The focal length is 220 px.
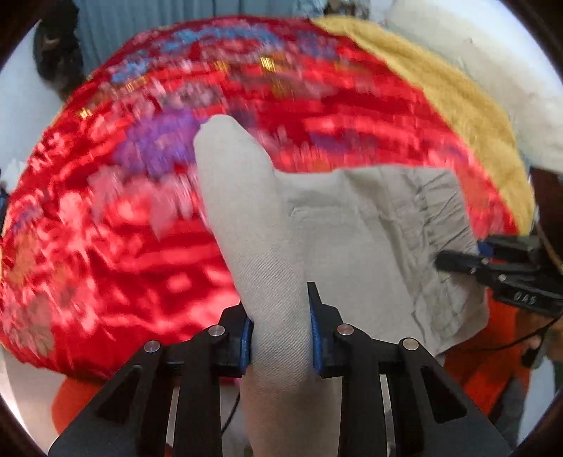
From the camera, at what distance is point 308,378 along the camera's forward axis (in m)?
0.077

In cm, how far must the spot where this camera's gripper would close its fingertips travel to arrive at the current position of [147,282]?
16.2

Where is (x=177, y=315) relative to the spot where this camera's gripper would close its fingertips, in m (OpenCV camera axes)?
(-0.102, 0.049, 0.061)

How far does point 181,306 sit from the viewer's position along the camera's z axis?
19.7 cm

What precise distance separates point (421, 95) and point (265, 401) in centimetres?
84.6

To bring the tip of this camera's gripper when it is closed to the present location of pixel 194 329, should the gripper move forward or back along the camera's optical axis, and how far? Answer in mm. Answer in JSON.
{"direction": "forward", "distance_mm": 56}

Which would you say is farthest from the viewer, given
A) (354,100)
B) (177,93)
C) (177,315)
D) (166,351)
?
(354,100)

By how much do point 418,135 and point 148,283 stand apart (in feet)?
1.907

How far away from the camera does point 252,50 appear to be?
505 mm

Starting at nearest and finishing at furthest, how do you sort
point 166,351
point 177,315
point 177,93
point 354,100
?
point 166,351 < point 177,315 < point 177,93 < point 354,100

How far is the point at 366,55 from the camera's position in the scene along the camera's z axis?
59.8 cm

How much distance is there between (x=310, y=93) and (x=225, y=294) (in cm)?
43.3

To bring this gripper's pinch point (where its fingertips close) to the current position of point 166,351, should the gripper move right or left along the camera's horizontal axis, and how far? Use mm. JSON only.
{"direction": "left", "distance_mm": 43}

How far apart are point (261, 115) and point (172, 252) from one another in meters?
0.274

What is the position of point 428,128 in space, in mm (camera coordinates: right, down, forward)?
(391, -271, 417)

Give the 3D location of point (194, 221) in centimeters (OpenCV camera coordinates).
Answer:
(-9.8, -1.3, 24.1)

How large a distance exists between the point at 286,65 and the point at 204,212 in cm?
49.2

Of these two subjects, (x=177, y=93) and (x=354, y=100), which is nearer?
(x=177, y=93)

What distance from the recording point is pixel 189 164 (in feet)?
0.917

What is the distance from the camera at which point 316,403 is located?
76mm

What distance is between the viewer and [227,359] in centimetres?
6.7

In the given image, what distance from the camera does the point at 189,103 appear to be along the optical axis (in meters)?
0.339

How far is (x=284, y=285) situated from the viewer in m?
0.093

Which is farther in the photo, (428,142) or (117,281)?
(428,142)

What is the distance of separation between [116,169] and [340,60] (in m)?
0.714

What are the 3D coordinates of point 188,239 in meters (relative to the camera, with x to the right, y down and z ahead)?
(-0.102, 0.008, 0.231)

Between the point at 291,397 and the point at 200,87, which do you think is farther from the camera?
the point at 200,87
